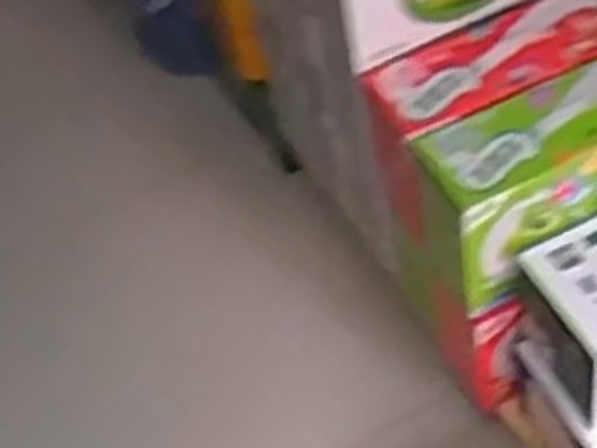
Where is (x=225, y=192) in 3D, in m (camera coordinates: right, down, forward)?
(-0.130, -0.057, 2.179)

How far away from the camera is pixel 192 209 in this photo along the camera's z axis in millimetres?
2187

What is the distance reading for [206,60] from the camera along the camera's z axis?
216.6 centimetres

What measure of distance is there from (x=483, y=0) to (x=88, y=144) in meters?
1.01

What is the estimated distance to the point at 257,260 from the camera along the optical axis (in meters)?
2.14

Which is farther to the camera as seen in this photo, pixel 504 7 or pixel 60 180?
pixel 60 180

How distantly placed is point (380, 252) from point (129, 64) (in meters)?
0.75

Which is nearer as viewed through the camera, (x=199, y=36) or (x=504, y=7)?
(x=504, y=7)

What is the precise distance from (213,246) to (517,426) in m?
0.79

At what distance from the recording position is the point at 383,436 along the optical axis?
6.035 ft

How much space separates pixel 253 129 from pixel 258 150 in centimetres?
3.9

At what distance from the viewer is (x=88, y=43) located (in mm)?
2280

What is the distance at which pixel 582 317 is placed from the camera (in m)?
1.29

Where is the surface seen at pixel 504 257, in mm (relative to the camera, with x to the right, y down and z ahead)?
(237, 39, 1353)

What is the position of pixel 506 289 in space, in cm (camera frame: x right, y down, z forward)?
(24.5, 7.7, 138.6)

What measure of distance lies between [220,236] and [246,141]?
0.581 ft

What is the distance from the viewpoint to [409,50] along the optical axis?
1404 millimetres

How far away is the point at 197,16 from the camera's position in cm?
210.2

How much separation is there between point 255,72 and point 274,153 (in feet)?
0.87

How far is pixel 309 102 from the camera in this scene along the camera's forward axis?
1662mm
